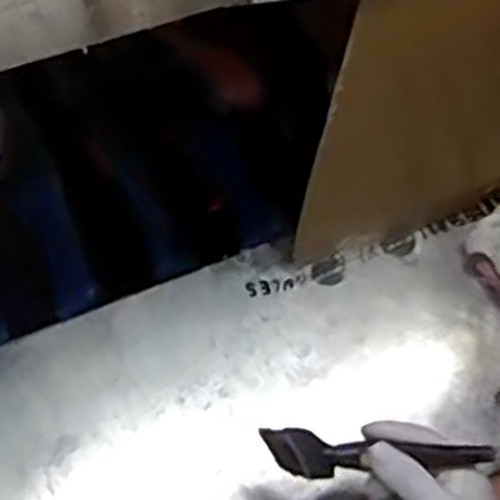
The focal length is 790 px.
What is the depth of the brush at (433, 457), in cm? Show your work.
Edge pixels: (261, 438), (496, 459)
Real size across the line of sight ≈ 15.2 cm
Apparent size = √((496 - 261)² + (459 - 438)²) = 236 px
Distance from the camera = focal length × real size / apparent size = 790 × 15.2 / 236 = 50.9 cm
